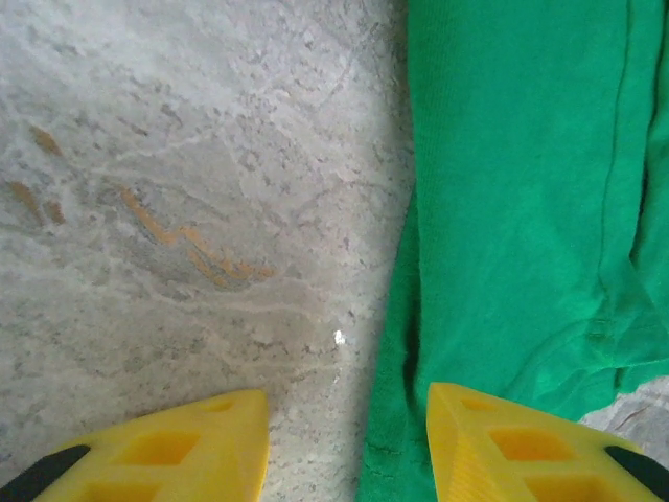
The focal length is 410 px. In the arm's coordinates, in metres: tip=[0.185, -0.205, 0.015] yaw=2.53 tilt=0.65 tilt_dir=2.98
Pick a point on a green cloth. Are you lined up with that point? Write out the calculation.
Green cloth: pixel (521, 302)
Where the gripper would land, going straight down: (332, 396)
Gap right in the picture ≈ 0.070 m
Gap up in the picture ≈ 0.011 m
Picture right, in the arm's axes = (cos(yaw), sin(yaw)) = (cos(2.53), sin(2.53)) = (-0.819, 0.574)
Picture up, in the arm's axes = (-sin(yaw), cos(yaw)) = (-0.574, -0.819)
Move = gap right · picture right + gap up · picture up = 0.070 · (-0.819, 0.574) + 0.011 · (-0.574, -0.819) = (-0.064, 0.031) m
Target = tip + move = (0.185, -0.205) + (-0.064, 0.031) = (0.121, -0.174) m
Distance to move = √((-0.064)² + 0.031²) = 0.071 m
Lined up (within 0.02 m)? 0.071 ≥ 0.02, so no
